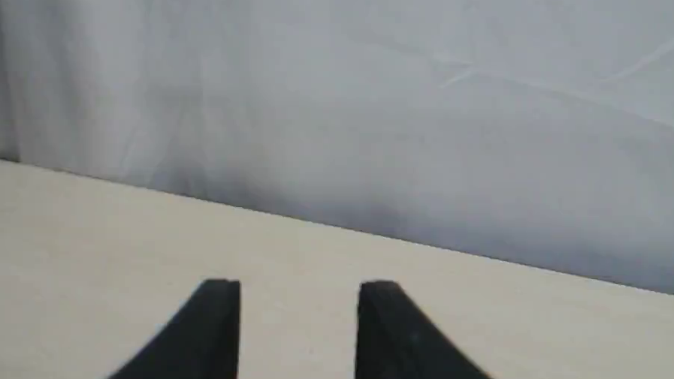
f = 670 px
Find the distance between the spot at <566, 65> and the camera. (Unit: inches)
24.9in
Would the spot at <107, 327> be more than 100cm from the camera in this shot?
No
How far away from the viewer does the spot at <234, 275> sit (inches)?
24.9in
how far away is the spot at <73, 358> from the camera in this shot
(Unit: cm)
50.5cm
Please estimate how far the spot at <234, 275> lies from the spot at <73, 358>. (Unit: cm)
17.2cm
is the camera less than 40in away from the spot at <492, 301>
Yes
